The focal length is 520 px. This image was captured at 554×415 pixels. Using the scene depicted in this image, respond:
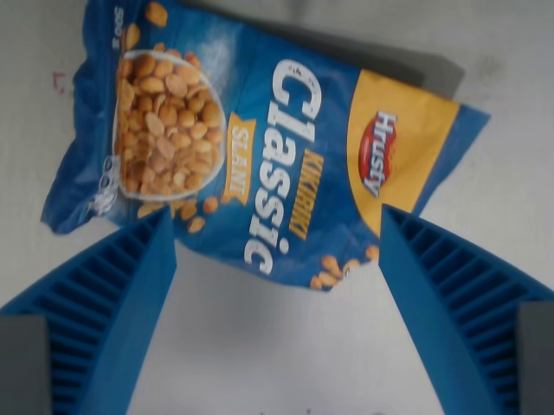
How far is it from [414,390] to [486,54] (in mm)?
244

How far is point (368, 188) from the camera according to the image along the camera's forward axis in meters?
0.30

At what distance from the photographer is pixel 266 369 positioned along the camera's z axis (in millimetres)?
385

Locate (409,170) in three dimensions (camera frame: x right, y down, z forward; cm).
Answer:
(7.2, -2.4, 29.1)

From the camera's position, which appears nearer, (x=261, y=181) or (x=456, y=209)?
(x=261, y=181)

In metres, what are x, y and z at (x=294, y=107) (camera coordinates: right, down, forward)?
(0.008, -0.059, 0.292)

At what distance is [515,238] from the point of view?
346 mm

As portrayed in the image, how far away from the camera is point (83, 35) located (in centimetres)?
26.7

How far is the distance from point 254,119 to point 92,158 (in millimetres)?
90

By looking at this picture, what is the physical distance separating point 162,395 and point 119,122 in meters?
0.21

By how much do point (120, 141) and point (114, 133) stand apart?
14mm

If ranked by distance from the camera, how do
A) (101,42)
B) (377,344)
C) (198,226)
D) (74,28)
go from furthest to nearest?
(377,344), (198,226), (74,28), (101,42)

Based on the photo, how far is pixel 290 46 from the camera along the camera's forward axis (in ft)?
0.93

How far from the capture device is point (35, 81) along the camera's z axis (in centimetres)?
30.4

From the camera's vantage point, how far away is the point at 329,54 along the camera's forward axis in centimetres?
29.9

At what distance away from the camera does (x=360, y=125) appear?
291 mm

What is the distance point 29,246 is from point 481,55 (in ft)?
0.99

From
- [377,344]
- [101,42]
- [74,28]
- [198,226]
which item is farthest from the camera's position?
[377,344]

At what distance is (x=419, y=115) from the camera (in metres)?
0.28

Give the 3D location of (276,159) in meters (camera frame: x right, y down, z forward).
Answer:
(-0.002, -0.032, 0.306)

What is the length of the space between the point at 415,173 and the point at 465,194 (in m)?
0.06

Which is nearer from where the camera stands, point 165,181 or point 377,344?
point 165,181
